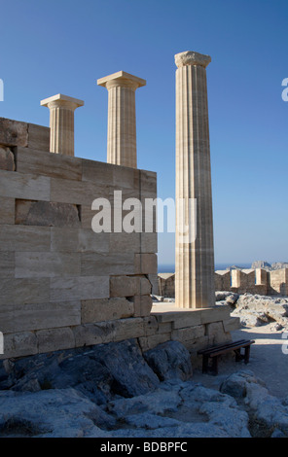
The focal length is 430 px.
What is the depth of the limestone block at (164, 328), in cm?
880.1
